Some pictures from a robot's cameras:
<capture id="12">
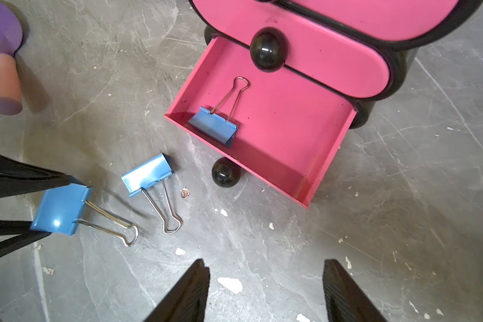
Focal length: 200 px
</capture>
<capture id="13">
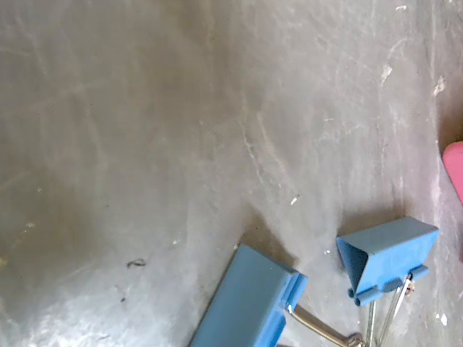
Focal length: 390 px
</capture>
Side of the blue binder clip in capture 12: left.
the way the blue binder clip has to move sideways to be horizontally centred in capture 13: left.
